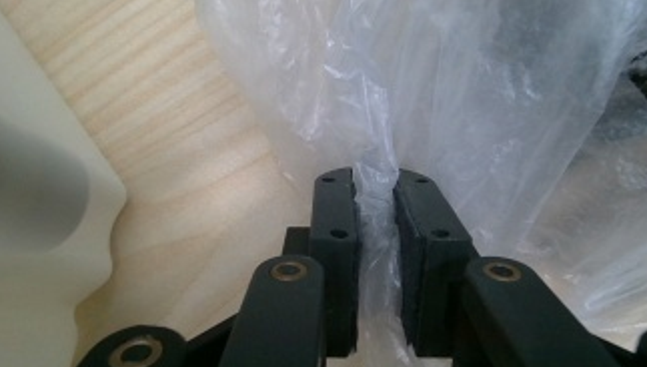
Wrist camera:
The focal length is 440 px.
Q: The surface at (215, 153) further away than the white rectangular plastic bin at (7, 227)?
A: Yes.
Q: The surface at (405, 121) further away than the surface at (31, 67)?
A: No.
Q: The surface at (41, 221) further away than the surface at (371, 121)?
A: No.
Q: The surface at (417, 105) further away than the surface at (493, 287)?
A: Yes.
